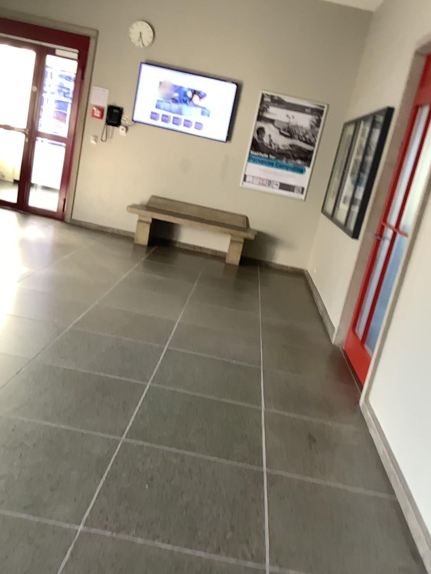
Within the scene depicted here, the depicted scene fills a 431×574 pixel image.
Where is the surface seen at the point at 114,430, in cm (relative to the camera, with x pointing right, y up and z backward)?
(-49, -69, -283)

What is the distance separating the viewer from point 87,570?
190cm

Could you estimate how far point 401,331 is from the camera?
331 cm

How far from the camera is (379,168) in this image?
490 centimetres

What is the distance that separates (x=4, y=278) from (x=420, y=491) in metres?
3.64

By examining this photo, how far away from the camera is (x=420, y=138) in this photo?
4.01 meters

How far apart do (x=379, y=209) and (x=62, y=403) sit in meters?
2.92

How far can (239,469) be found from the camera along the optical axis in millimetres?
2716

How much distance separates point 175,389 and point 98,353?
2.01 feet

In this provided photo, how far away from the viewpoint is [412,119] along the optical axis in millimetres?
4246

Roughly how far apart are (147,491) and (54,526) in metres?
0.44

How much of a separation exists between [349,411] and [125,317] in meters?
1.87

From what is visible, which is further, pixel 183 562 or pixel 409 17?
pixel 409 17

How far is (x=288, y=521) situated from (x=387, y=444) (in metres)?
0.95

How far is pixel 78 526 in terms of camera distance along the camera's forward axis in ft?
6.89

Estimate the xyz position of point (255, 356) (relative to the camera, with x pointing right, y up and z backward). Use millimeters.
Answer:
(296, -513, -4330)

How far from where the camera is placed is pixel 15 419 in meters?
2.73

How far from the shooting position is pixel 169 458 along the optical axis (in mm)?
2684

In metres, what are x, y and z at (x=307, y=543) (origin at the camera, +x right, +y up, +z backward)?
(0.36, -1.01, -2.28)
